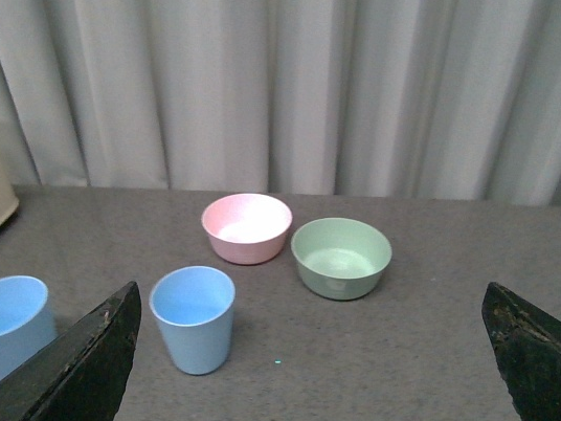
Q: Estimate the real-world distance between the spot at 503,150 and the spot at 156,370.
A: 25.0 inches
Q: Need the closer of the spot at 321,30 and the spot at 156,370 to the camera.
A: the spot at 156,370
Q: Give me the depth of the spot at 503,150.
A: 27.8 inches
